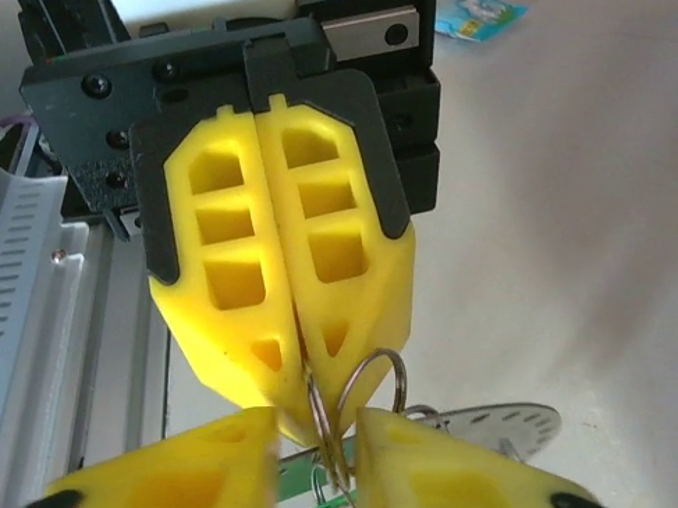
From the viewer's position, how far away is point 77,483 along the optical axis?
0.065 metres

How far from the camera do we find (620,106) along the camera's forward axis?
1.543 feet

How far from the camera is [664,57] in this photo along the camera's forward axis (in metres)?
0.515

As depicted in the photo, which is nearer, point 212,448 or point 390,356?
point 212,448

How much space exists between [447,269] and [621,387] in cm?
11.9

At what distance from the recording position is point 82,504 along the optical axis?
61 mm

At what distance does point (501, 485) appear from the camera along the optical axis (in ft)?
0.222

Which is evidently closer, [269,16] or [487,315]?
[269,16]

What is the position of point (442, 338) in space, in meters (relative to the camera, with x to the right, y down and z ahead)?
(0.061, 0.051, 0.333)

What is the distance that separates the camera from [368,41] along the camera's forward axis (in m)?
0.139

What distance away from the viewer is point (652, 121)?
0.458 meters

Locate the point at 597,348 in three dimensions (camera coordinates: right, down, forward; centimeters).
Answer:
(15.2, 5.5, 33.0)

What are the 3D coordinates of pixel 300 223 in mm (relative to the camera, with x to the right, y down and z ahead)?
(-7, -6, 103)

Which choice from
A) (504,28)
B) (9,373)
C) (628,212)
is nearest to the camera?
(9,373)

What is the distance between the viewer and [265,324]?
0.096 meters

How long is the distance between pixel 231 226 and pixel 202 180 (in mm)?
12

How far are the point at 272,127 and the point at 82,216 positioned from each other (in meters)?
0.318

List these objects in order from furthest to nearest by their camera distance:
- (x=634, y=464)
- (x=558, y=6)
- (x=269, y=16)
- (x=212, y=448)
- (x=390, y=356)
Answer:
(x=558, y=6) → (x=634, y=464) → (x=269, y=16) → (x=390, y=356) → (x=212, y=448)

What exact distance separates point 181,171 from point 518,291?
0.949ft

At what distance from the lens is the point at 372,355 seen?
98 mm

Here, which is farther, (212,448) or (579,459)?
(579,459)

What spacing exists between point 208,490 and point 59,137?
0.093m

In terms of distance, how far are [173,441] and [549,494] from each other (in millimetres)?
49
